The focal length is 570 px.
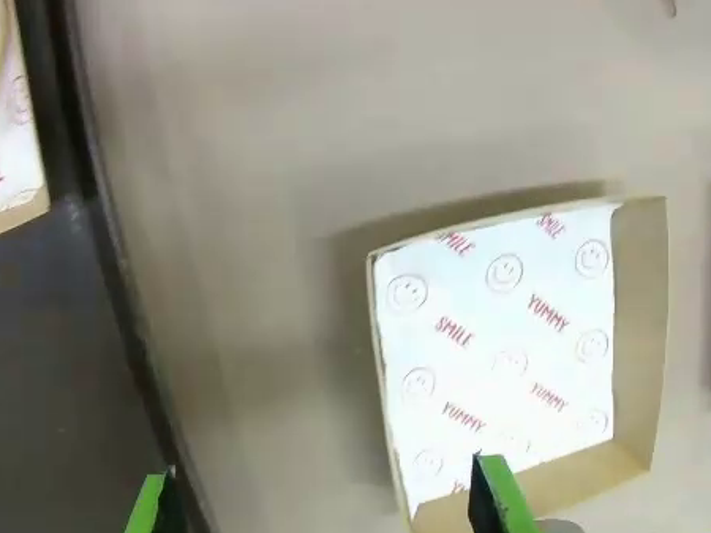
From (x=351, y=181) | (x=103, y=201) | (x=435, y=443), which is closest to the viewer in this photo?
(x=103, y=201)

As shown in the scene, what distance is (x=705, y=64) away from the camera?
9.17 inches

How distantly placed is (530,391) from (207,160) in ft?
0.58

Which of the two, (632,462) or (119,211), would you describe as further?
(632,462)

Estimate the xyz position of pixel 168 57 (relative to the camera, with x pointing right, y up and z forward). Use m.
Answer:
(-0.068, 0.077, 0.193)

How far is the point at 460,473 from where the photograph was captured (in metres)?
0.26

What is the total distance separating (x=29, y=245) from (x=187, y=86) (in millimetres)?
87

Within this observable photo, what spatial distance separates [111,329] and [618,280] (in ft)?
0.74

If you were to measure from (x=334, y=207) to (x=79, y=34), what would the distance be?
119 mm

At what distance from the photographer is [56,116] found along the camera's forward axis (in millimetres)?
188

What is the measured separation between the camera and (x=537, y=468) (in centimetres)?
26.8

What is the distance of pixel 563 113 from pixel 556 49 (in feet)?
0.09

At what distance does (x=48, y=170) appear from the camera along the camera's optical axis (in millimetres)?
193

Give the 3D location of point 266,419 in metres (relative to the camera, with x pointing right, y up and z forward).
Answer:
(-0.038, -0.065, 0.235)

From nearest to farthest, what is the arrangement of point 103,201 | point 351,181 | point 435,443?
point 103,201
point 351,181
point 435,443

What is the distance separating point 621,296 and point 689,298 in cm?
4.9

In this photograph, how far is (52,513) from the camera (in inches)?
8.92

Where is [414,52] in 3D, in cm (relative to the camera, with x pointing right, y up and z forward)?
(2.3, 8.2, 20.9)

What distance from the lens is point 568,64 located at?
0.22 metres

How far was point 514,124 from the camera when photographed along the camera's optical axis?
0.22m

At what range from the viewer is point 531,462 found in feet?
0.88

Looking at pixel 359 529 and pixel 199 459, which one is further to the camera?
pixel 359 529
